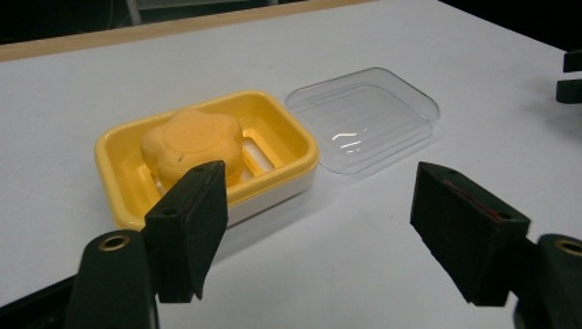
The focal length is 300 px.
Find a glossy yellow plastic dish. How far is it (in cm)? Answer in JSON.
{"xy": [279, 147], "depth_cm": 23.1}
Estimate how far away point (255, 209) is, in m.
0.189
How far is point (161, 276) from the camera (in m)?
0.068
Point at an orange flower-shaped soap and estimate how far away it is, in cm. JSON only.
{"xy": [196, 140], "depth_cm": 18.2}
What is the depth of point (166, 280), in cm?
6.9
